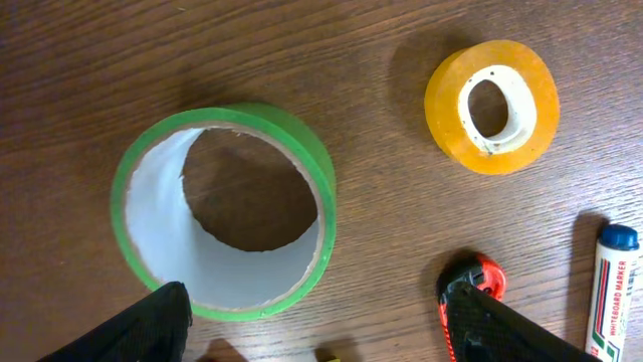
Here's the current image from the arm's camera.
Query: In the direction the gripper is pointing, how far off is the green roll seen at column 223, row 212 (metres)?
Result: roughly 0.08 metres
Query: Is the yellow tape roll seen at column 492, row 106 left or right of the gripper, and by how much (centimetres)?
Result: right: 8 centimetres
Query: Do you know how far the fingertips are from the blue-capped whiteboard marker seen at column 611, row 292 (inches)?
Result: roughly 7 inches
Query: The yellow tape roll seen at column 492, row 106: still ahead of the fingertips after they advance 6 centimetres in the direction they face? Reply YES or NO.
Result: YES
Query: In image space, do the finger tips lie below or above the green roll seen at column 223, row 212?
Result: below
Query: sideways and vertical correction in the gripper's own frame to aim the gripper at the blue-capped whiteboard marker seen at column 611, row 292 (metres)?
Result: right: 0.15 metres, down: 0.05 metres
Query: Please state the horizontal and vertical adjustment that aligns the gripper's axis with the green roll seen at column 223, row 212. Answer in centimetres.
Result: left: 5 centimetres, down: 2 centimetres
